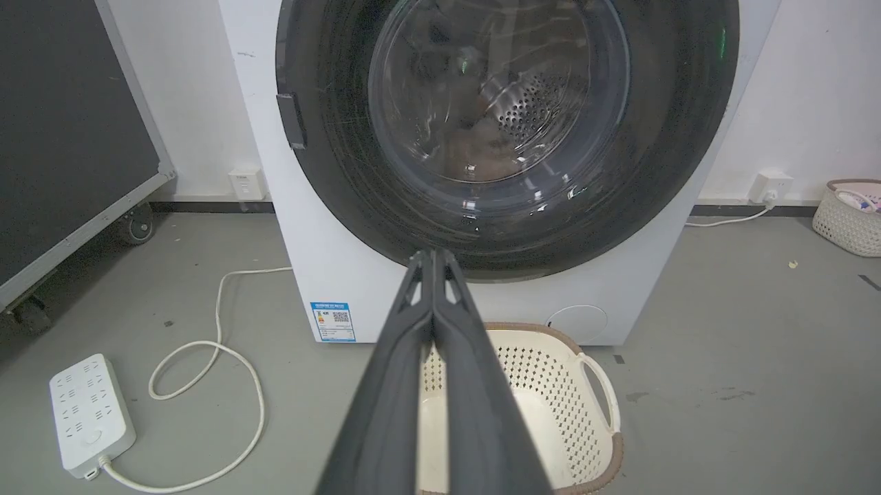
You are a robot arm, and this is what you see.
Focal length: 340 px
Quick check: the label sticker wider than 5.4 centimetres?
a: No b: Yes
b: Yes
What's nearer the camera in this picture, the white washing machine or the cream perforated laundry basket at (546, 363)?
a: the white washing machine b: the cream perforated laundry basket
a: the white washing machine
What's the range from the camera to the label sticker?
a: 104 centimetres b: 62 centimetres
b: 62 centimetres
